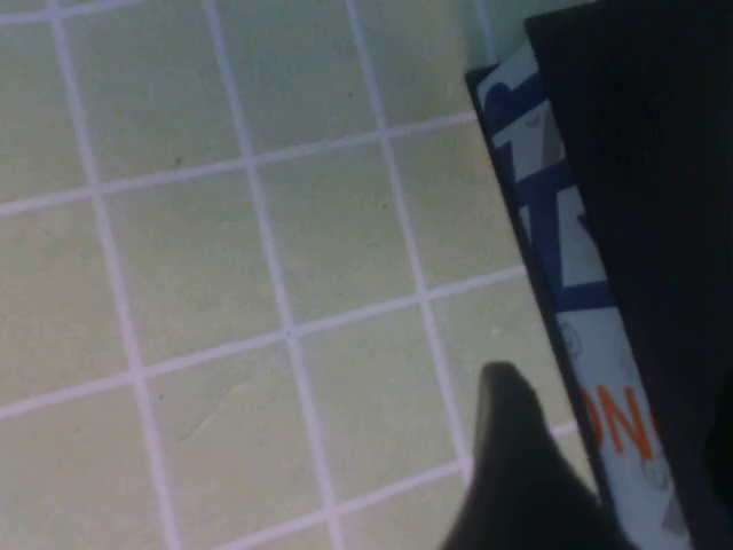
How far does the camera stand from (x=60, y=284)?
0.588 ft

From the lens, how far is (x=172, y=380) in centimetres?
18.4

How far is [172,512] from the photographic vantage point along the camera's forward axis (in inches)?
7.08

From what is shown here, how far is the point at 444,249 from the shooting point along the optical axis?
0.21m

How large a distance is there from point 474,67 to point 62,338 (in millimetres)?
144

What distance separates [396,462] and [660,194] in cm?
10.1

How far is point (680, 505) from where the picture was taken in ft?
0.58

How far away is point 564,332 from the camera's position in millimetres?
206

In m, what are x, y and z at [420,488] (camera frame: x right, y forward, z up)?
(0.016, 0.201, -0.057)

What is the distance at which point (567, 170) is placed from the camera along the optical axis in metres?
0.19

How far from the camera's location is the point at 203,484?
0.18 meters

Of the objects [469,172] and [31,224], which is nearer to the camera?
[31,224]

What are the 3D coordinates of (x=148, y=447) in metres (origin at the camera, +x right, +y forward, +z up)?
(-0.056, 0.180, -0.041)

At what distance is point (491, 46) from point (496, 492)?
6.96 inches

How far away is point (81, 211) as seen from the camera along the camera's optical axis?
0.600ft

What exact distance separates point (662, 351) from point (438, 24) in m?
0.12

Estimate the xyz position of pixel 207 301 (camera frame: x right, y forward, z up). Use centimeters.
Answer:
(-4.2, 18.8, -0.3)

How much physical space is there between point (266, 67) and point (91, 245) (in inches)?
2.78

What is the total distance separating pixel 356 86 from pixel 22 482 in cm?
14.0

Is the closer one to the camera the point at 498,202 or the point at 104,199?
the point at 104,199

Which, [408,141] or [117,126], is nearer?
[117,126]
